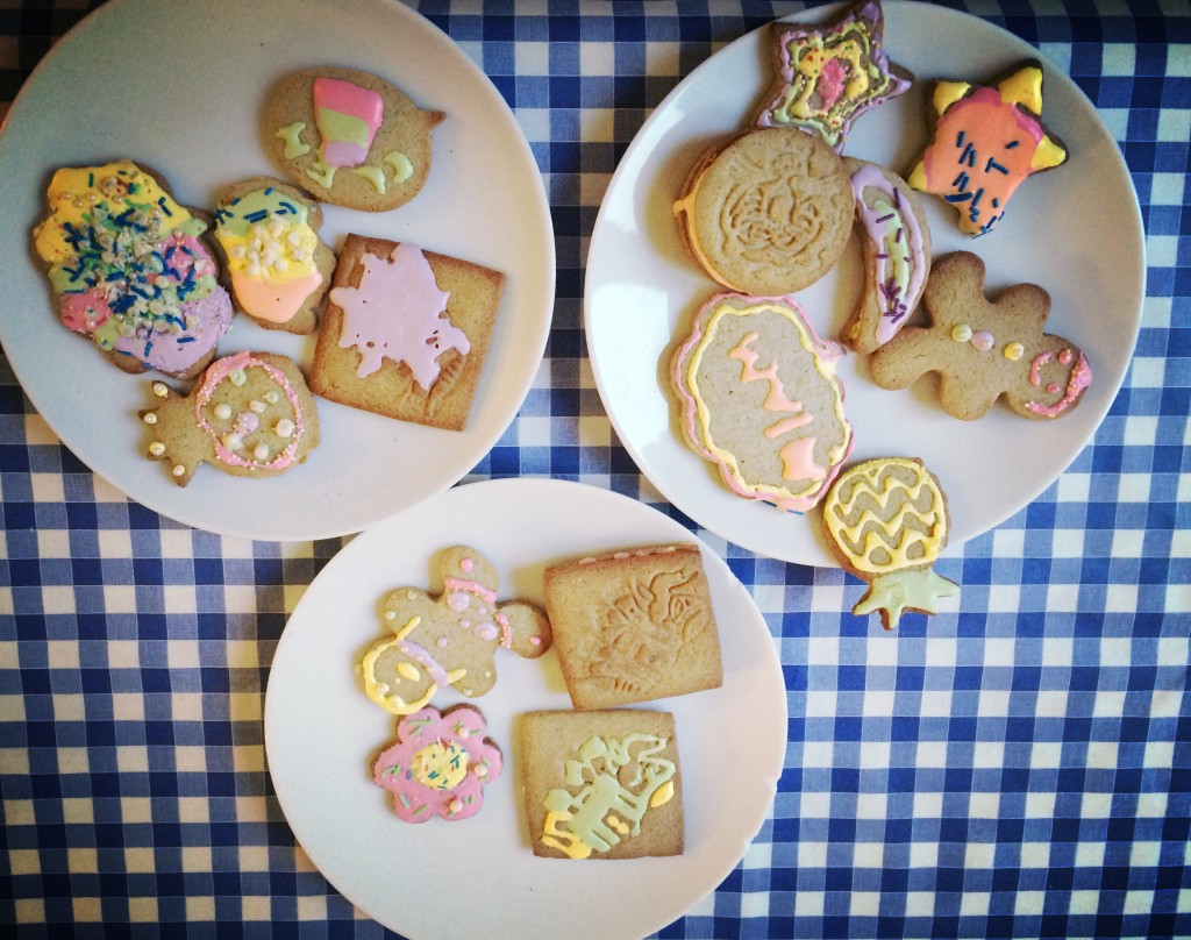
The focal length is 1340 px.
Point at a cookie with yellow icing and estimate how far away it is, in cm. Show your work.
Position in the image: (134, 269)
Edge pixels: (64, 166), (200, 369)
Apparent size = √((200 − 64)² + (369 − 166)²) = 244 px
Physical size ≈ 9.4 cm
Distance from the camera = focal length × physical size / apparent size = 1340 × 9.4 / 244 = 51.6 cm
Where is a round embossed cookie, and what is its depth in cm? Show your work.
Position in the image: (767, 211)
Edge pixels: (689, 244), (848, 178)
Apparent size = √((848 − 689)² + (244 − 178)²) = 172 px
Physical size ≈ 6.6 cm
Distance from the camera = focal length × physical size / apparent size = 1340 × 6.6 / 172 = 51.4 cm
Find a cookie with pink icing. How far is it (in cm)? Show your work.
Position in the image: (762, 399)
Edge pixels: (717, 294), (807, 508)
Apparent size = √((807 − 717)² + (508 − 294)²) = 232 px
Physical size ≈ 9.4 cm
Distance from the camera = focal length × physical size / apparent size = 1340 × 9.4 / 232 = 54.3 cm
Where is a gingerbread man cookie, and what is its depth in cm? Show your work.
Position in the image: (984, 347)
Edge pixels: (905, 328), (1091, 381)
Apparent size = √((1091 − 905)² + (381 − 328)²) = 193 px
Physical size ≈ 7.8 cm
Distance from the camera = focal length × physical size / apparent size = 1340 × 7.8 / 193 = 54.2 cm
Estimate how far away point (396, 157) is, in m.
0.516
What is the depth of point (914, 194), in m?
0.531
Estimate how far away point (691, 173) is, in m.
0.526
